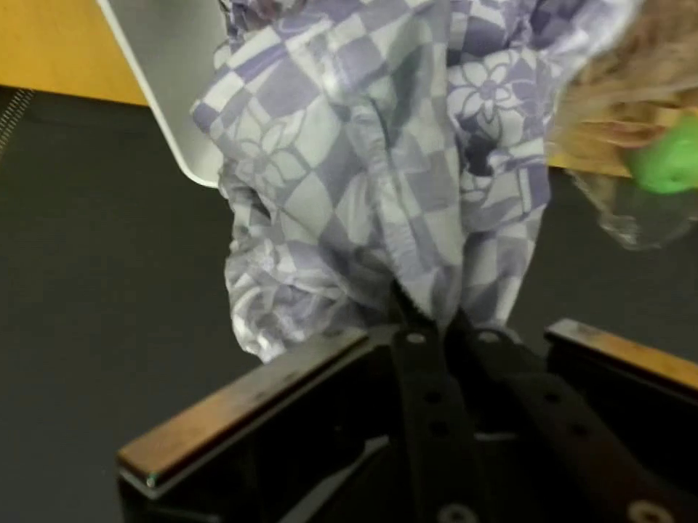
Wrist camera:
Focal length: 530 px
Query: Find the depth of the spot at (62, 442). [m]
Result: 0.467
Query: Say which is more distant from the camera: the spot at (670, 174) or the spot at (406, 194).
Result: spot at (670, 174)
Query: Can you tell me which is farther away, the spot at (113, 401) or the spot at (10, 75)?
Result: spot at (10, 75)
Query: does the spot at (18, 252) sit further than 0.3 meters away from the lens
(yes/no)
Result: yes
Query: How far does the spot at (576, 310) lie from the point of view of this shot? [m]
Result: 0.587
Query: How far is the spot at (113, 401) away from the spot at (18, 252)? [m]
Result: 0.197
